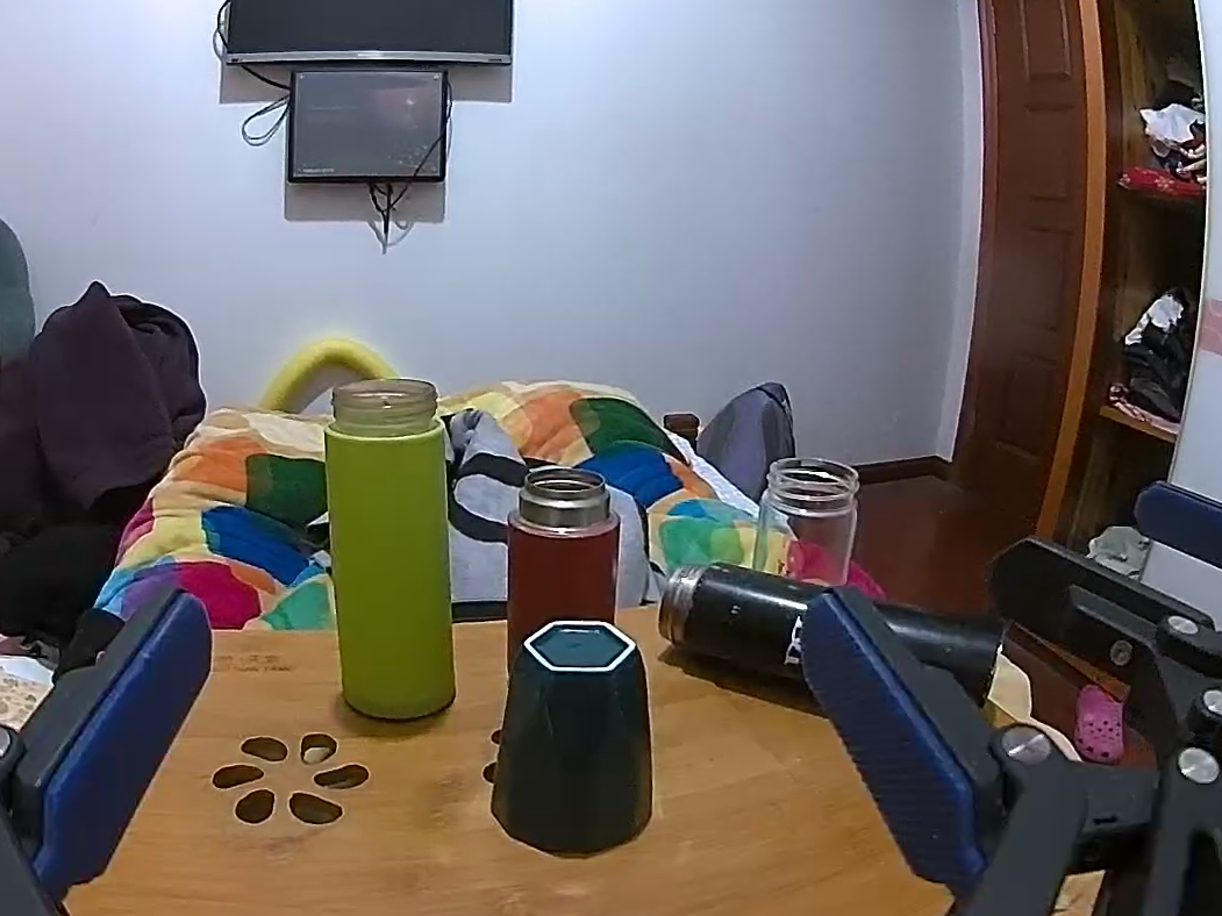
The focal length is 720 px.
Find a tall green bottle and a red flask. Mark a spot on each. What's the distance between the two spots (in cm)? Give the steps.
Tall green bottle: pixel (388, 551), depth ≈ 34.6 cm
Red flask: pixel (563, 563), depth ≈ 36.1 cm
Difference across the image ≈ 8.8 cm
Depth difference = 36.1 − 34.6 = 1.5 cm
Distance = √(difference across the image² + depth difference²) = √(8.8² + 1.5²) = 8.9 cm
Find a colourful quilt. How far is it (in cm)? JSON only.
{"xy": [565, 419], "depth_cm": 111.7}
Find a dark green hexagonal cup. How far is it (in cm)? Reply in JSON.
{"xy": [572, 739], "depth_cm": 25.8}
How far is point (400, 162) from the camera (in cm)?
173.0
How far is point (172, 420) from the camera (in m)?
1.012
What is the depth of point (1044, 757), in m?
0.060
